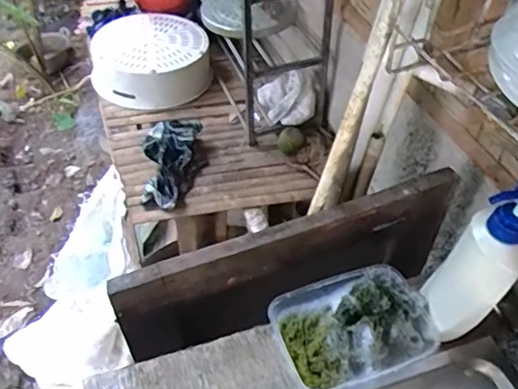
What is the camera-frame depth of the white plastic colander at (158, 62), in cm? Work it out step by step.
Edge pixels: (90, 60), (210, 60)
Real size across the view ≈ 31.6 cm
Size in pixels = 210 - 90 = 120 px
Focal length ≈ 500 px
Depth = focal length × real size / size in pixels = 500 × 31.6 / 120 = 131.7 cm
